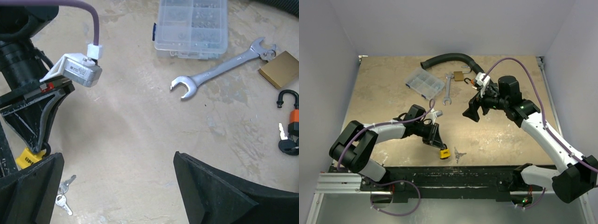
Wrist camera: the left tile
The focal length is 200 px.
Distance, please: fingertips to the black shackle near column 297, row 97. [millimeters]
Around 393 millimeters
